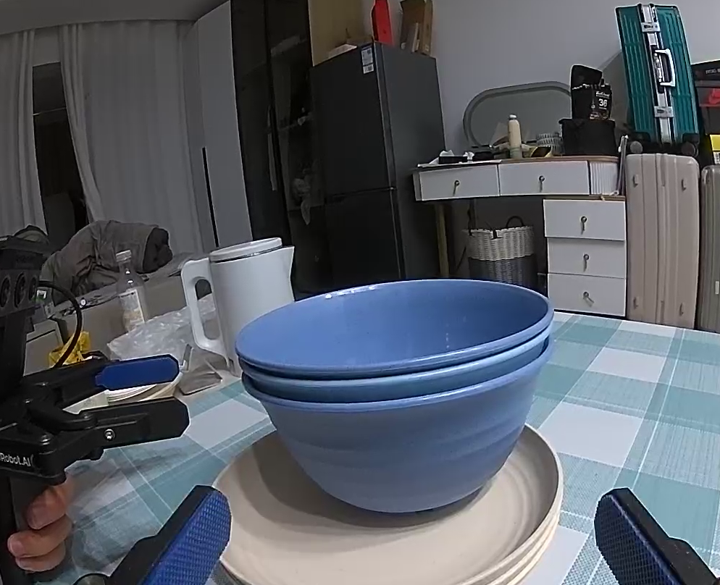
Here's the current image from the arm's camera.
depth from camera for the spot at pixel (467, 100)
2519 mm
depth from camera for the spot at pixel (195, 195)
3740 mm
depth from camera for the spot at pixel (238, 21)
2936 mm
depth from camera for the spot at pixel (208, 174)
3590 mm
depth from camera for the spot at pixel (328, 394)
183 mm
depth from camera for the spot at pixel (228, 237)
3609 mm
